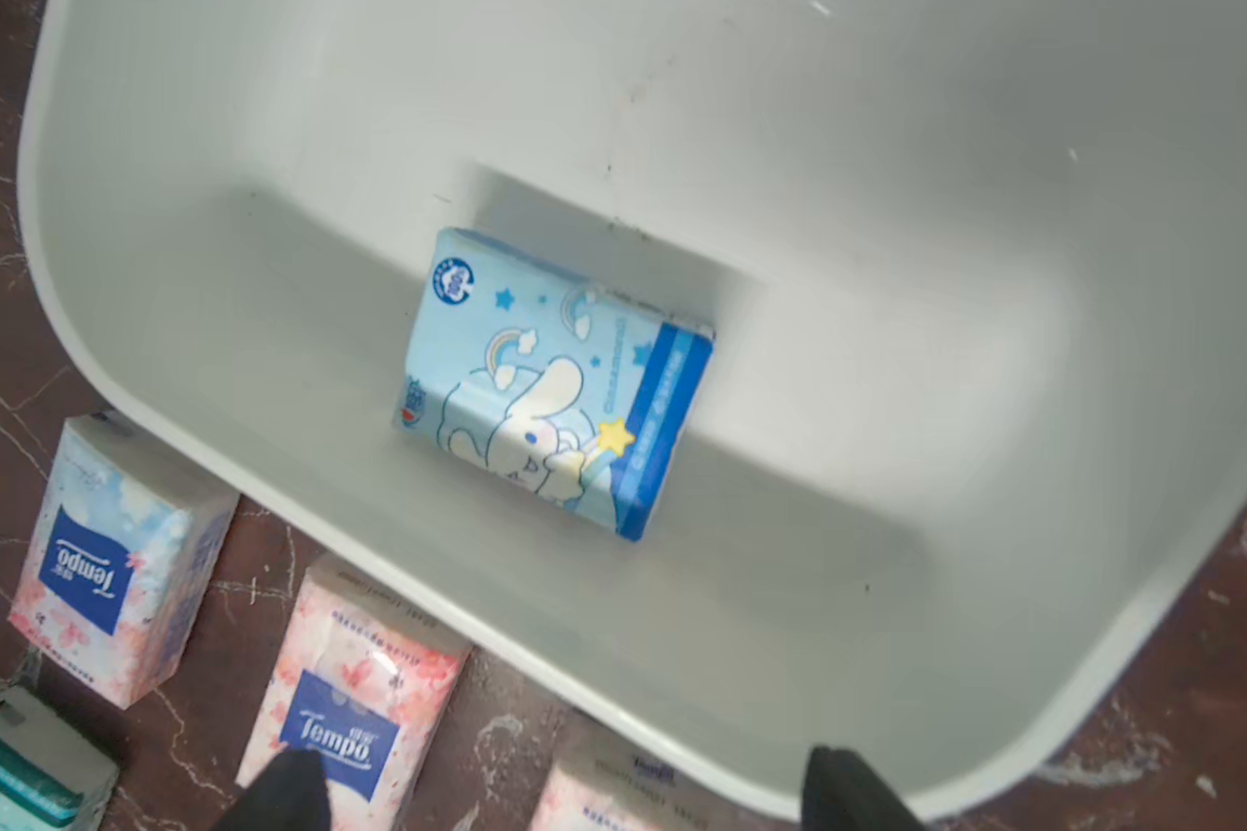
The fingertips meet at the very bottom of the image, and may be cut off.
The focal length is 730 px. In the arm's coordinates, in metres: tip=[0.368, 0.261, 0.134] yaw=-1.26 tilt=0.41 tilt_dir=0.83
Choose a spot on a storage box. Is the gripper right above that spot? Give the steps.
Storage box: at (326, 13)
Going straight down, the gripper lands at: (648, 527)
Gap right in the image ≈ -0.095 m
Gap up in the image ≈ 0.132 m
Image right, in the arm's axes = (cos(yaw), sin(yaw)) = (cos(-1.26), sin(-1.26)) = (0.306, -0.952)
Image up, in the arm's axes = (-sin(yaw), cos(yaw)) = (0.952, 0.306)
Move = gap right × image right + gap up × image up = -0.095 × (0.306, -0.952) + 0.132 × (0.952, 0.306) = (0.097, 0.131) m
Target = tip + move = (0.368, 0.261) + (0.097, 0.131) = (0.465, 0.392) m
Distance to move = √(0.097² + 0.131²) = 0.163 m
Lined up (within 0.02 m)? 0.163 ≥ 0.02, so no
